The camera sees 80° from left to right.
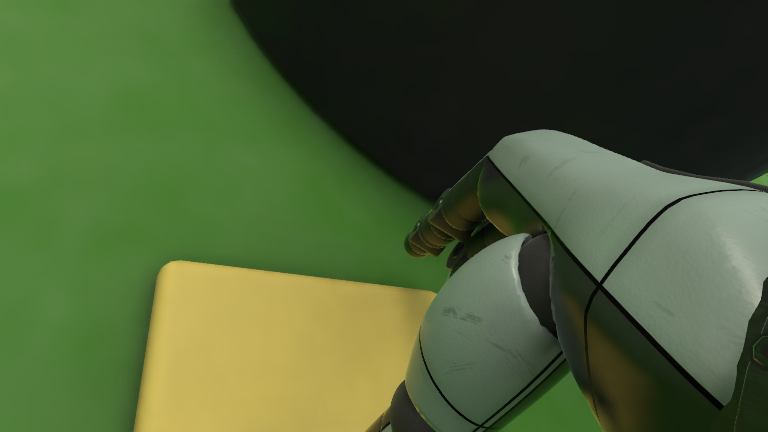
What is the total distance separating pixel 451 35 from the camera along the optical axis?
22.1cm

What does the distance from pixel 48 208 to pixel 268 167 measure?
0.10 meters

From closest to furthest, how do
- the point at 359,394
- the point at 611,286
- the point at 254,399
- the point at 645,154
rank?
the point at 611,286
the point at 254,399
the point at 359,394
the point at 645,154

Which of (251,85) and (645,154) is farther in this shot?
(251,85)

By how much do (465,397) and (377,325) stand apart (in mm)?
123

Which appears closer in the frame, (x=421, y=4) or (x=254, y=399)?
(x=254, y=399)

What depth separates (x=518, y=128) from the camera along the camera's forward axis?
24.2 cm

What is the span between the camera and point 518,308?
85mm

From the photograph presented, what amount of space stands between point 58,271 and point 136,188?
4.8cm

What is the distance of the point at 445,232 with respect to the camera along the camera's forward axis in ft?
0.59

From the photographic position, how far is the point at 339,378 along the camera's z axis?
0.19 meters

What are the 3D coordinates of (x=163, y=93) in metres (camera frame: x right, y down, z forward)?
(-0.115, -0.064, 0.239)

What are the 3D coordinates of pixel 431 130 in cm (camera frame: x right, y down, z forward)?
(2.7, -4.8, 25.9)

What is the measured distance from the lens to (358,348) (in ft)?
0.66

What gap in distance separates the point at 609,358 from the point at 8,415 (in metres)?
0.17

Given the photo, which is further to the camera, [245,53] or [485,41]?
[245,53]

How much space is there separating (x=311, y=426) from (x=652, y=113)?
211 millimetres

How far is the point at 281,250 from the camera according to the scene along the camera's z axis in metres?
0.23

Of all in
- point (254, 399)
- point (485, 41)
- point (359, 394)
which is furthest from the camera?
point (485, 41)

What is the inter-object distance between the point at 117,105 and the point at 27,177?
0.181 feet

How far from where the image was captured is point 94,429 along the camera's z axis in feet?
0.50

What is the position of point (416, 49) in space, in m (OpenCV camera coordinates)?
(0.016, -0.084, 0.232)

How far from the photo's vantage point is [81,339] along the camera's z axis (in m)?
0.17
